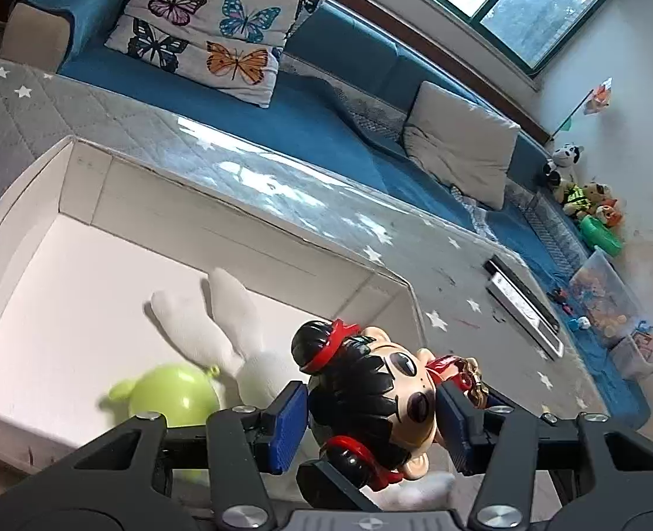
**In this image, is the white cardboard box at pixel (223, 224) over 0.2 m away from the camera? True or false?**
true

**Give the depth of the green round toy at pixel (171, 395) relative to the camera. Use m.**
0.199 m

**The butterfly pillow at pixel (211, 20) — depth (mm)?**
1245 mm

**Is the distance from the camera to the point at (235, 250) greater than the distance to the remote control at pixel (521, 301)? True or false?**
false

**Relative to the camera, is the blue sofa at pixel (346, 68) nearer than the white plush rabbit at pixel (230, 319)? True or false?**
false

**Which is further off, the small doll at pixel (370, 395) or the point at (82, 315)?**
the point at (82, 315)

